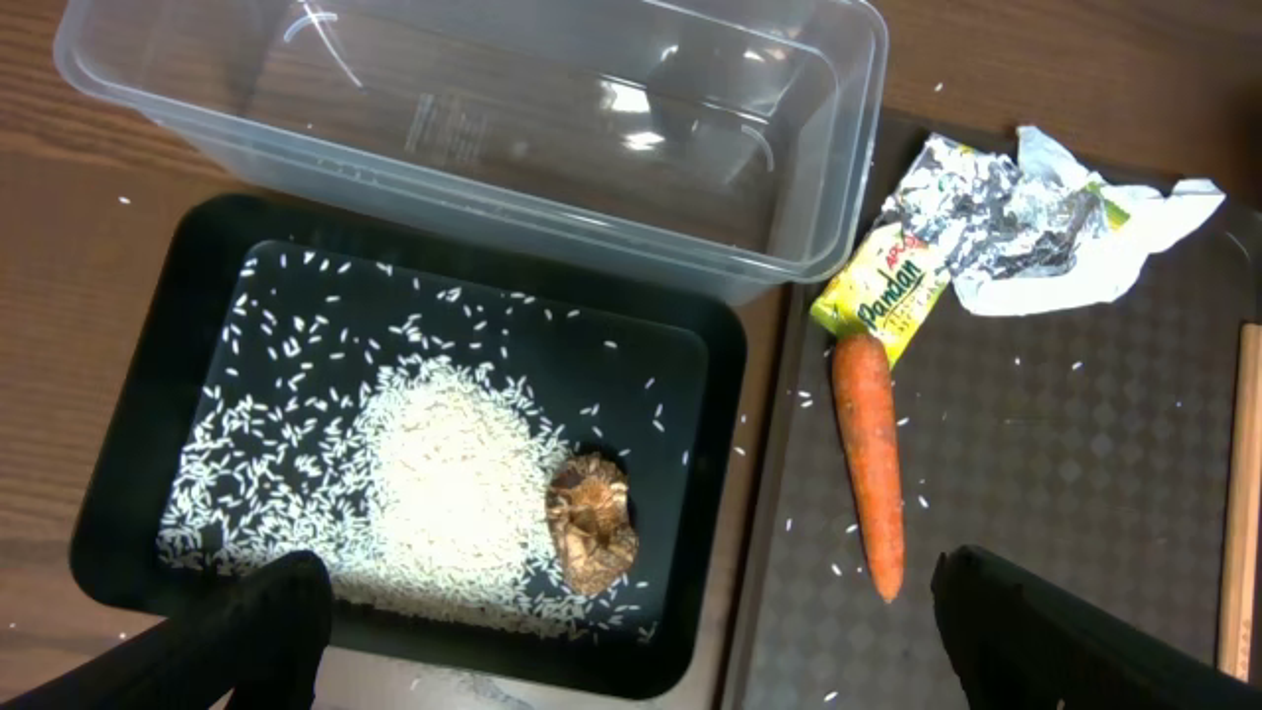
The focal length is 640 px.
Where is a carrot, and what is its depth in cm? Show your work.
Location: (874, 464)
Edge pixels: (855, 335), (888, 599)
Span in the image = sqrt((888 - 855)^2 + (599 - 335)^2) = 266 px
Physical span: about 13.4 cm
Distance = focal length * physical span / span in the image = 640 * 13.4 / 266 = 32.2 cm
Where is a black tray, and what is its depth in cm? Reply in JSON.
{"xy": [119, 492], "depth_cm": 28.1}
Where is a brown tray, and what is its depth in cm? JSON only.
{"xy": [1067, 454], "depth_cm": 35.3}
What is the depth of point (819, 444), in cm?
33.9
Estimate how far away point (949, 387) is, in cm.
35.2
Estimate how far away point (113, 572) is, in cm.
27.9
